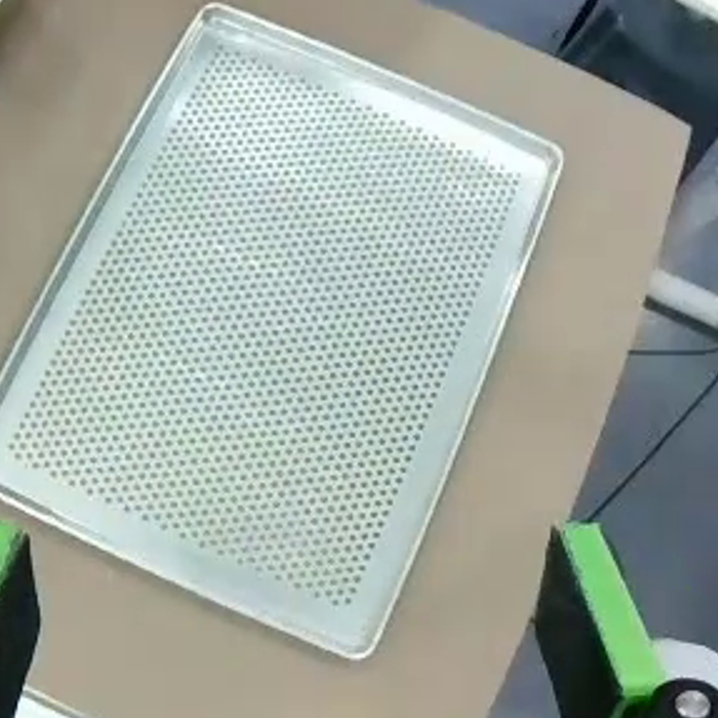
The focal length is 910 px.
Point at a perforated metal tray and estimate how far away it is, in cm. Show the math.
Position in the image: (243, 376)
Opposite edges: (158, 574), (380, 67)
Apparent span = √((380 - 158)² + (574 - 67)²) = 553 px
Actual span ≈ 40.8 cm
Distance = focal length · actual span / apparent span = 910 · 40.8 / 553 = 67.1 cm
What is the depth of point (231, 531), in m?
0.594
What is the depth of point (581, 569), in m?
0.113
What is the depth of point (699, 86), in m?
1.253
